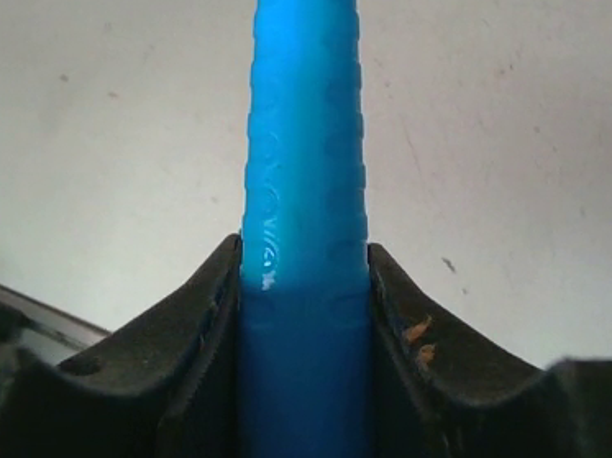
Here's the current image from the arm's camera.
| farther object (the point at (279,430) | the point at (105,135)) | The point at (105,135) |
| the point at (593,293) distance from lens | 35.7 centimeters |
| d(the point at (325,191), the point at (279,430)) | 3.8 centimeters |
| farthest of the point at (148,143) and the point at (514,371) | The point at (148,143) |
